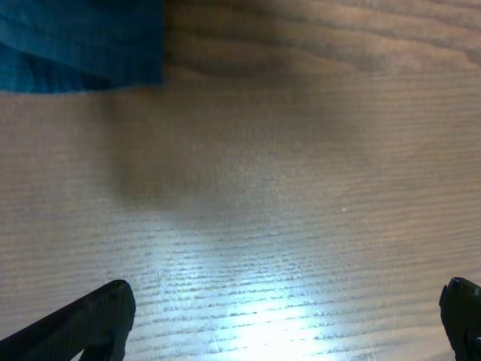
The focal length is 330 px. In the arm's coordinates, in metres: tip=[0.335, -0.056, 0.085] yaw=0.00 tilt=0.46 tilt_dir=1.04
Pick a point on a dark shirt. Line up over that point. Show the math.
Dark shirt: pixel (66, 40)
Where the gripper would land: (246, 228)
Offset right in the picture ≈ -0.081 m
Offset up in the picture ≈ 0.090 m
Picture right, in the arm's axes = (cos(yaw), sin(yaw)) = (cos(0.00), sin(0.00)) = (1.000, 0.000)
Picture up, in the arm's axes = (-sin(yaw), cos(yaw)) = (0.000, 1.000)
Move = offset right · picture right + offset up · picture up = -0.081 · (1.000, 0.000) + 0.090 · (0.000, 1.000) = (-0.081, 0.090) m
Goal = tip + move = (0.335, -0.056) + (-0.081, 0.090) = (0.254, 0.034) m
Distance to move = √((-0.081)² + 0.090²) = 0.121 m
Already lined up (within 0.02 m)? 0.121 ≥ 0.02, so no
